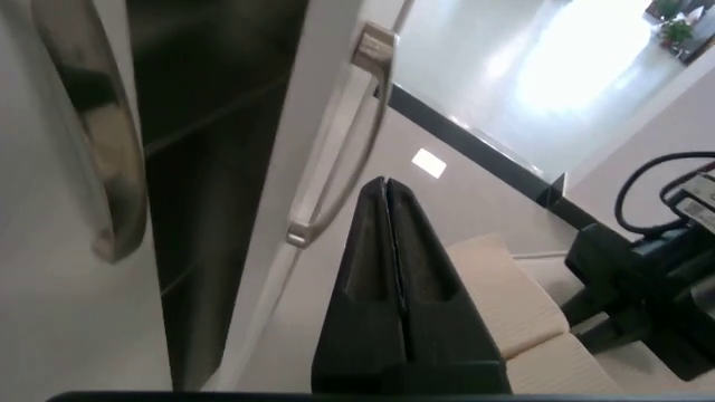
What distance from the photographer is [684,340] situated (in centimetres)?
23.7

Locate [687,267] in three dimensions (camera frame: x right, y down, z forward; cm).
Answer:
(21.6, 3.9, 23.5)

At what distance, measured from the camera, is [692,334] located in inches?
9.12

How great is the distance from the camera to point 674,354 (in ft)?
0.798

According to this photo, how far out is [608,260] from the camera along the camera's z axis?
10.45 inches

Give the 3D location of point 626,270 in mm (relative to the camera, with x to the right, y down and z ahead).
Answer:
(189, 45, 253)

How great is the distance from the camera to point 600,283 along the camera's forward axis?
27.0cm

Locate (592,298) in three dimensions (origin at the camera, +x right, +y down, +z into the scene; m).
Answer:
(0.173, 0.067, 0.265)

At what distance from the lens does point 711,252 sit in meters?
0.232

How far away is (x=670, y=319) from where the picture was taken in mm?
239

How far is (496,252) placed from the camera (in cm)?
25.5

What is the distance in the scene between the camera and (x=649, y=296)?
24.4 centimetres
